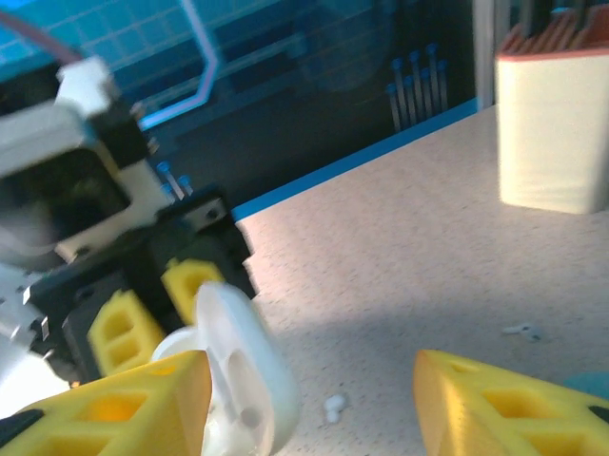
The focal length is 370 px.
the lid near (238, 370) distance from viewpoint: 107 mm
viewer distance to the surface at (437, 231): 514 mm
the surface at (215, 342) compared to the surface at (310, 408), nearer: the surface at (215, 342)
lens-to-surface at (553, 177) distance: 446 mm
estimated depth of the surface at (238, 145): 681 mm
the surface at (247, 185) depth from viewpoint: 733 mm
sensor-to-surface at (349, 324) distance: 443 mm
distance the surface at (247, 185) to the lid near (238, 370): 647 mm
